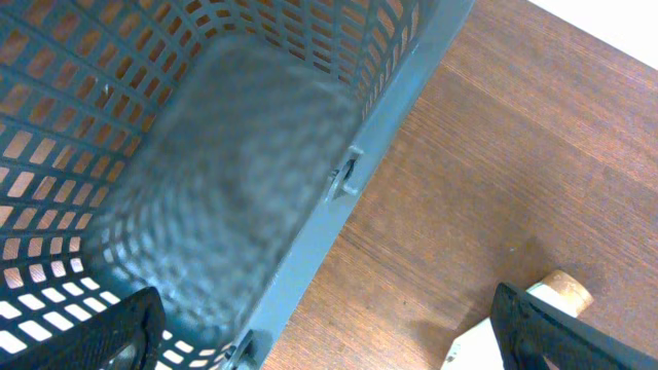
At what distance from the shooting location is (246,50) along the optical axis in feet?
1.413

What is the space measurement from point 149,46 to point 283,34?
0.479 feet

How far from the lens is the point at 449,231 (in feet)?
1.411

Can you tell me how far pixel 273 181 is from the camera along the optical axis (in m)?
0.413

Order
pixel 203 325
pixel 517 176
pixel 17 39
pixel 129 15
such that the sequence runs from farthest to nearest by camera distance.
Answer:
1. pixel 517 176
2. pixel 203 325
3. pixel 129 15
4. pixel 17 39

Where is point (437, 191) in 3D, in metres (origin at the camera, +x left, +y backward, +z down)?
(-0.140, -0.438, 0.007)

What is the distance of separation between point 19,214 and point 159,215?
0.431ft

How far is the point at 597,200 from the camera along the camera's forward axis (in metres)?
0.426

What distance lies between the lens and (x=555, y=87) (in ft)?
1.469

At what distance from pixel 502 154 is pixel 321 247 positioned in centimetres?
37.1

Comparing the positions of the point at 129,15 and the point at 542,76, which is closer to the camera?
the point at 129,15

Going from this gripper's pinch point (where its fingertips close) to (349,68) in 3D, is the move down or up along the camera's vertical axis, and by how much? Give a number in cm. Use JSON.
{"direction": "up", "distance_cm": 16.4}

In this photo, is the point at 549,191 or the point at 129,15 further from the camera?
the point at 549,191

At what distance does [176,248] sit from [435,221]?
12.93 inches

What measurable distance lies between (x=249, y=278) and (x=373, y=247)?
160 millimetres

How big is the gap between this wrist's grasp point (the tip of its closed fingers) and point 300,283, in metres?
0.063

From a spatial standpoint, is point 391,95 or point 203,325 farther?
point 203,325

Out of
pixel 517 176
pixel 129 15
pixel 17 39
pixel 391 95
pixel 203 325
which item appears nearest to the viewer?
pixel 391 95

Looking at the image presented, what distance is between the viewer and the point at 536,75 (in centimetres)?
45.1

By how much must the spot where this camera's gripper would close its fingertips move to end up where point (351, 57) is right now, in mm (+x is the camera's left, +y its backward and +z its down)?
(-22, -250, -167)

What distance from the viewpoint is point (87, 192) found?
1.257 feet

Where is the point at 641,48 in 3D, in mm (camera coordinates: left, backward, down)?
(-410, -438, -182)

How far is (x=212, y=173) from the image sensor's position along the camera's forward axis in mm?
417

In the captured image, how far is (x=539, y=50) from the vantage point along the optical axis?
45.5 cm

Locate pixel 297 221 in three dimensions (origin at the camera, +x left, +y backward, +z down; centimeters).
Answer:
(4.0, -40.7, 4.3)

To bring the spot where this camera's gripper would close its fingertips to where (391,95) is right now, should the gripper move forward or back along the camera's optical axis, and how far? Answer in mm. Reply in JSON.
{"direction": "forward", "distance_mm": 65}

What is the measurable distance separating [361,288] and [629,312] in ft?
1.084
